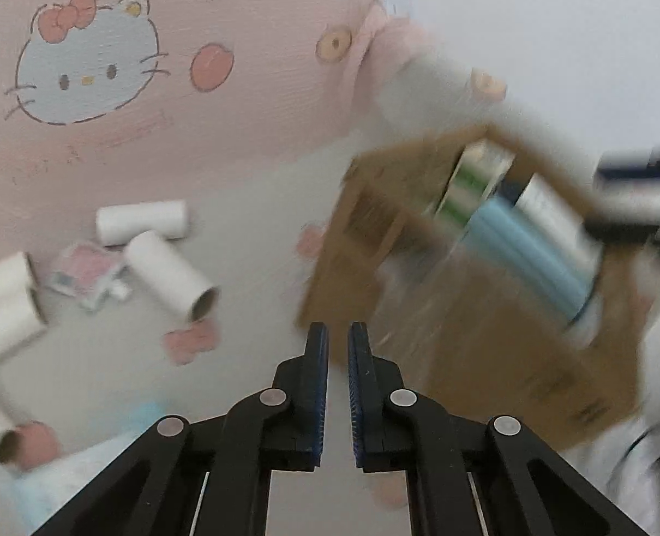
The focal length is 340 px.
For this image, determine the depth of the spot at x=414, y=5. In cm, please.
It's about 44.3 centimetres away.
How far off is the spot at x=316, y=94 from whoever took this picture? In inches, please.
Looks like 18.4 inches.
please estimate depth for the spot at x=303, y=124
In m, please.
Estimated at 0.480 metres.
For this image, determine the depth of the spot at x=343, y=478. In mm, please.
I'd estimate 234 millimetres.
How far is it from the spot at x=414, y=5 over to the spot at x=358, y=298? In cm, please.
The distance is about 54.3 centimetres.
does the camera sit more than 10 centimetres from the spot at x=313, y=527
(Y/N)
Y
